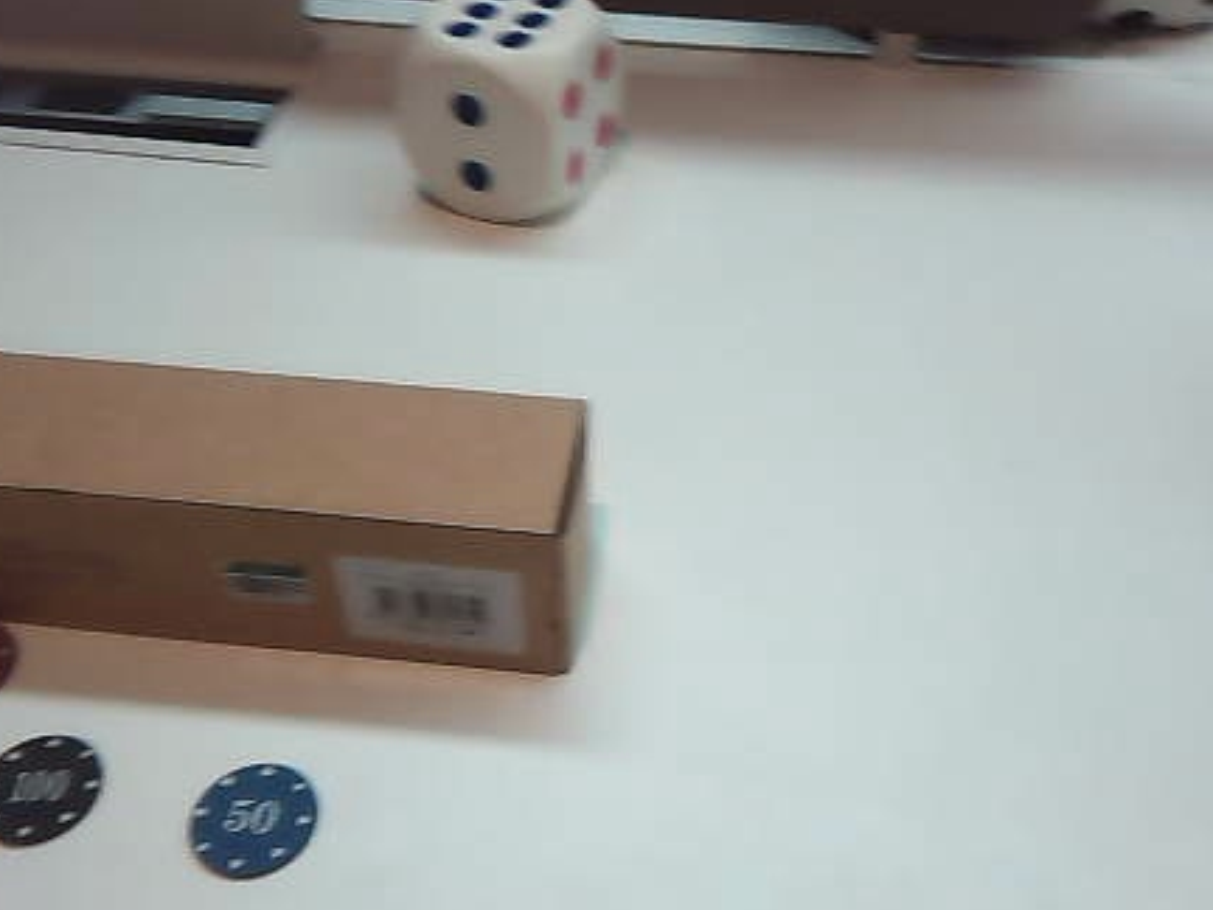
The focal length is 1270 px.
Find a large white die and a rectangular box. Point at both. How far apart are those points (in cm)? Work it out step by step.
Large white die: pixel (509, 108), depth ~ 56.0 cm
Rectangular box: pixel (9, 487), depth ~ 39.7 cm
Gap across the image ~ 22.7 cm
Depth gap = 56.0 - 39.7 = 16.3 cm
Straight-line distance = sqrt(gap across the image**2 + depth gap**2) = sqrt(22.7**2 + 16.3**2) = 27.9 cm
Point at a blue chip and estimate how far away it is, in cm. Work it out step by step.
Pixel: (254, 824)
Edges: (192, 821), (315, 821)
Size in the image = 315 - 192 = 123 px
Real size ~ 3.8 cm
Distance = focal length * real size / size in the image = 1270 * 3.8 / 123 = 39.2 cm
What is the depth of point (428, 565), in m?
0.398
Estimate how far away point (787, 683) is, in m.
0.425
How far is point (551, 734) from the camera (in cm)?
41.3
